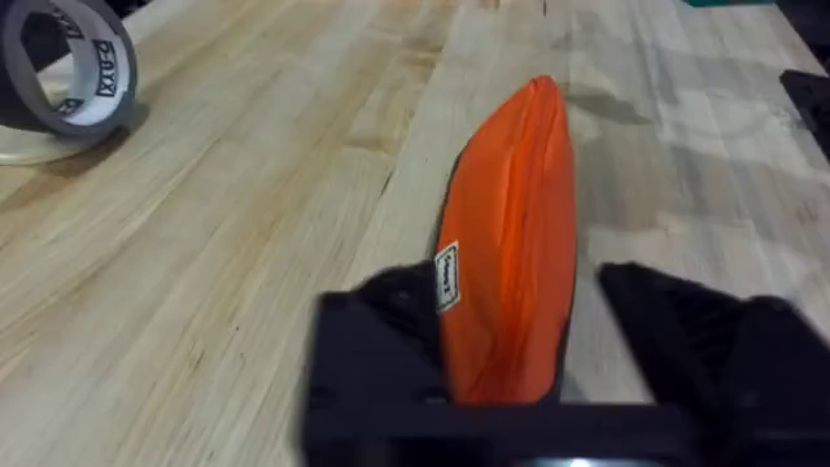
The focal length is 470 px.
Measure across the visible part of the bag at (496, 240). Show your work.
True size ≈ 7.5 cm
Endpoints: (437, 240), (576, 240)
Size in the image = 576 - 437 = 139 px
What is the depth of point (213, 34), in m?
0.474
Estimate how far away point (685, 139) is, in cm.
43.7
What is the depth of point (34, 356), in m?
0.239
